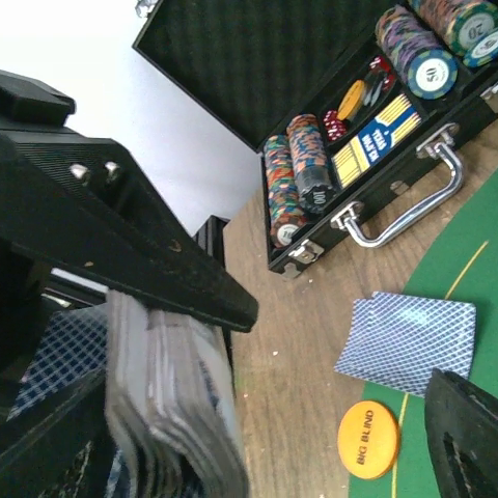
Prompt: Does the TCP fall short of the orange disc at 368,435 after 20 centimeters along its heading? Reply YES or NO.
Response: NO

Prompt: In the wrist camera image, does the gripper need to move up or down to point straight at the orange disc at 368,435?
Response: down

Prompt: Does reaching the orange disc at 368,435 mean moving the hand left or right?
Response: right

